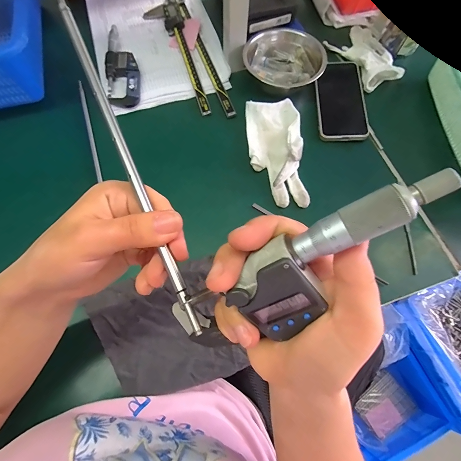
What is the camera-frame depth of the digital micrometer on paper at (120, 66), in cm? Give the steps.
Edges: (115, 25), (120, 107)
True size across the line of sight ≈ 14.6 cm
Size in pixels = √((120 − 115)² + (107 − 25)²) = 82 px
Focal length ≈ 270 px
Distance = focal length × true size ÷ size in pixels = 270 × 14.6 ÷ 82 = 48.1 cm
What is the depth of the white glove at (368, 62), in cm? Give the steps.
Edges: (352, 26), (399, 79)
True size across the line of sight ≈ 12.8 cm
Size in pixels = √((399 − 352)² + (79 − 26)²) = 71 px
Distance = focal length × true size ÷ size in pixels = 270 × 12.8 ÷ 71 = 48.7 cm
